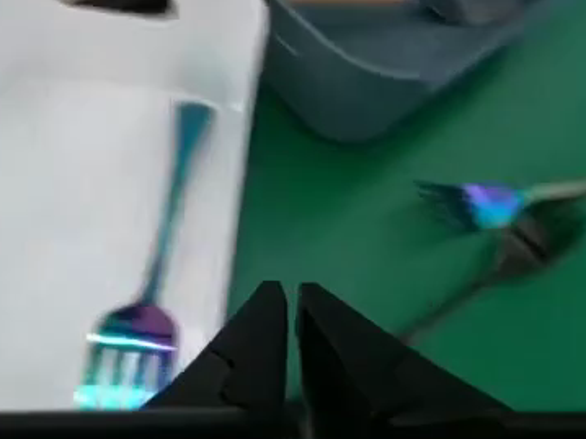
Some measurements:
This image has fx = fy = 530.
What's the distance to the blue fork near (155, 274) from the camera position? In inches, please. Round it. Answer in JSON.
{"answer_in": 9}
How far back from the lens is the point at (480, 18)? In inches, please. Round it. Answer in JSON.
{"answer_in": 13}
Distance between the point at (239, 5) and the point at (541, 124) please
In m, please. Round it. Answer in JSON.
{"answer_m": 0.20}
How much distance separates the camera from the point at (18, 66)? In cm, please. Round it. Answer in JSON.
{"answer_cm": 24}
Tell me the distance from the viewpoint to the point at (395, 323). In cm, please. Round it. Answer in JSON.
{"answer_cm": 25}
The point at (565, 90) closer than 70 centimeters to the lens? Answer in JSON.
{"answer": true}
